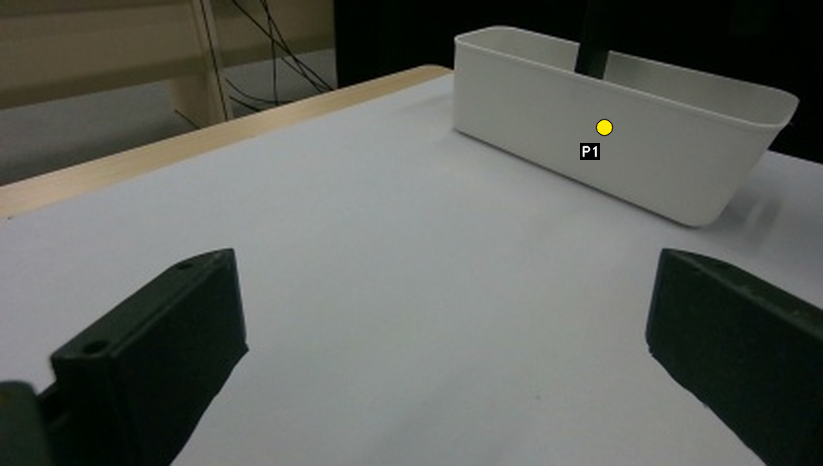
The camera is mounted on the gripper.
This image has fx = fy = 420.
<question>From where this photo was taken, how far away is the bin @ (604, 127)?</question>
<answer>It's roughly 34.6 cm from the lens.</answer>
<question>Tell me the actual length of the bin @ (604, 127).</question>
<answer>25.9 cm, roughly.</answer>
